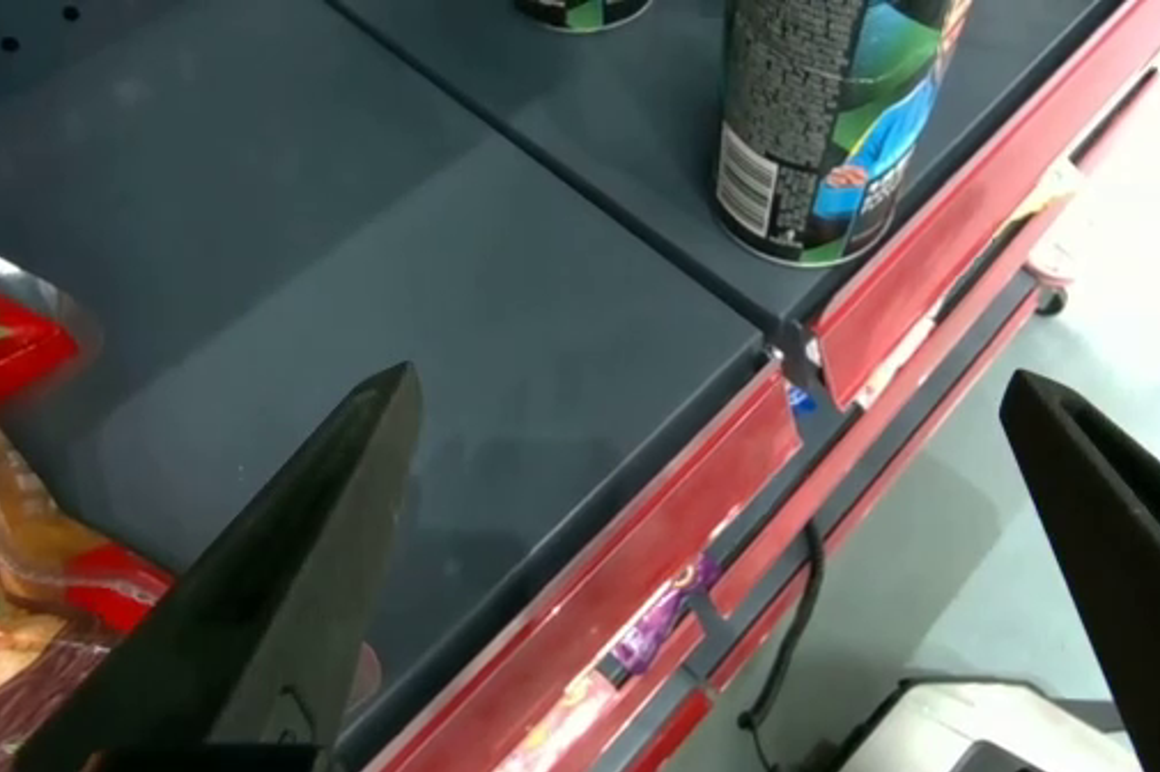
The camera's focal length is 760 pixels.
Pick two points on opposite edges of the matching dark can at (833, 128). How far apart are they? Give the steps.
True span ~ 5.9 cm
Endpoints: (724, 121), (919, 135)
Span in pixels = sqrt((919 - 724)**2 + (135 - 121)**2) = 196 px
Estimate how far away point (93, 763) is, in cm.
6.6
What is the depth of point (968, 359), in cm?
124.2
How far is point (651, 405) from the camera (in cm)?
24.3
